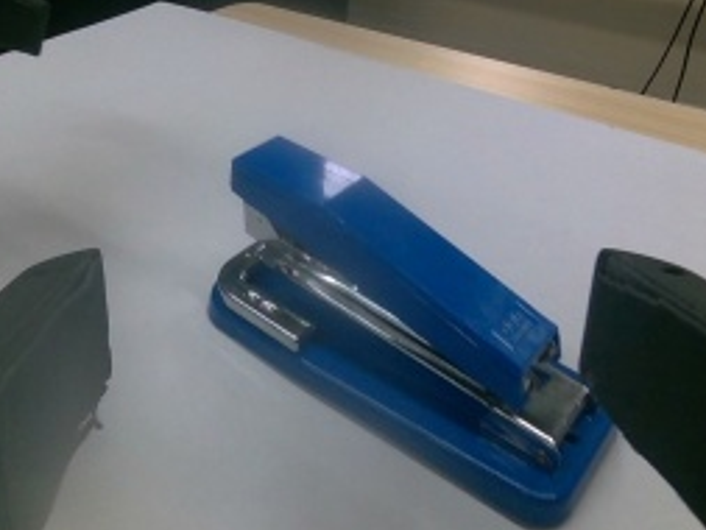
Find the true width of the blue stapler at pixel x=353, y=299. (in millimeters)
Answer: 58 millimeters, roughly.
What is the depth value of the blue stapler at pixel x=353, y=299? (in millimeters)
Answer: Somewhere near 190 millimeters.
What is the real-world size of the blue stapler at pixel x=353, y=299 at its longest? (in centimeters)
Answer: Estimated 12.7 centimeters.
